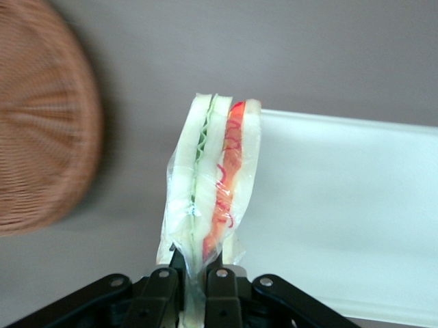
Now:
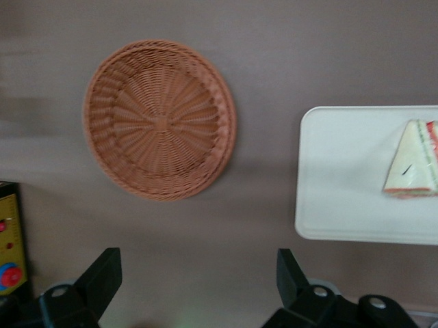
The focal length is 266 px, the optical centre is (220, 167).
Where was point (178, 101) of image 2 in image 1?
[16, 73]
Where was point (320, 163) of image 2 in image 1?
hidden
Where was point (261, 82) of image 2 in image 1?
[158, 56]
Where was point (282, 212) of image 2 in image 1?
hidden
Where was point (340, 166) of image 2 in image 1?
[274, 201]
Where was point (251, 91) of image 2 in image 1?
[141, 71]
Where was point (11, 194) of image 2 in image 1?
out of view
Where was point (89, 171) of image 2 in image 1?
out of view
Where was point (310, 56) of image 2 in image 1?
[238, 21]
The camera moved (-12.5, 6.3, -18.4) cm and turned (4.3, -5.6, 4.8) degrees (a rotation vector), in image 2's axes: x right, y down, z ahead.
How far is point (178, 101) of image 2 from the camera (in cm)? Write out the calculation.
Match in image 1: (16, 73)
Lens distortion: small
Without the rotation = (16, 73) rotated by (-4.3, 5.6, -4.8) degrees = (52, 115)
Shift in x = 52 - 178 = -126 px
Pixels from centre = 52 - 220 = -168 px
Depth = (focal length × move right - pixels from centre × move ahead) / shift = (266 × (-12.5) - (-168) × (-18.4)) / (-126) = (-3325 - 3091.2) / (-126) = -6416.2 / (-126) = 50.9 cm
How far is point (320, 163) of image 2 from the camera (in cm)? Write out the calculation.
Match in image 1: hidden, so can't triangulate
Depth by eye ≈ 51.2 cm
